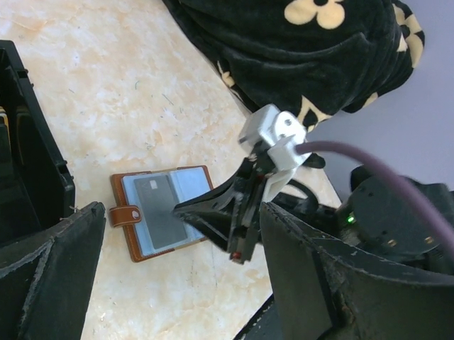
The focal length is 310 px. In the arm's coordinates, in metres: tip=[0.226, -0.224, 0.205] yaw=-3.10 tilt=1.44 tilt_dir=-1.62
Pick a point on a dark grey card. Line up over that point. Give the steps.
Dark grey card: pixel (158, 201)
Going straight down, the gripper lands at: (63, 277)
Offset right in the image ≈ 0.093 m
Offset up in the image ≈ 0.100 m
Image right, in the arm's axes = (cos(yaw), sin(yaw)) = (cos(-3.10), sin(-3.10)) = (-0.999, -0.042)
Image up, in the arm's axes = (-sin(yaw), cos(yaw)) = (0.042, -0.999)
Move = offset right × image right + offset up × image up = 0.093 × (-0.999, -0.042) + 0.100 × (0.042, -0.999) = (-0.089, -0.104) m
Target = tip + move = (0.226, -0.224) + (-0.089, -0.104) = (0.137, -0.328) m
Length of the move = √((-0.089)² + (-0.104)²) = 0.137 m
Already lined up (within 0.02 m)? 0.137 ≥ 0.02, so no
